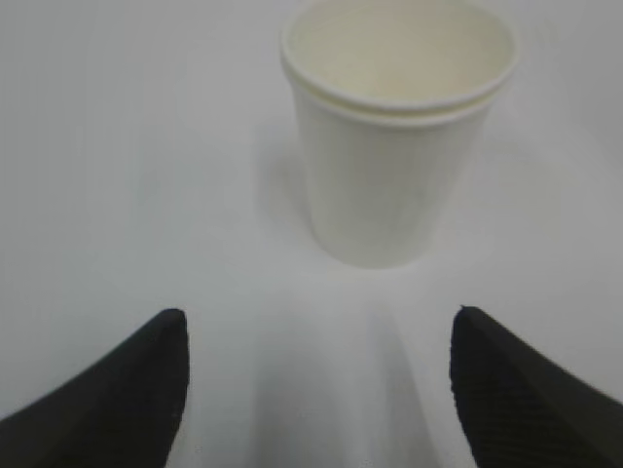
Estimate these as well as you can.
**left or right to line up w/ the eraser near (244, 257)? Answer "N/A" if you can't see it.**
N/A

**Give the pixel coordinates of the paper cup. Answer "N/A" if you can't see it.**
(397, 132)

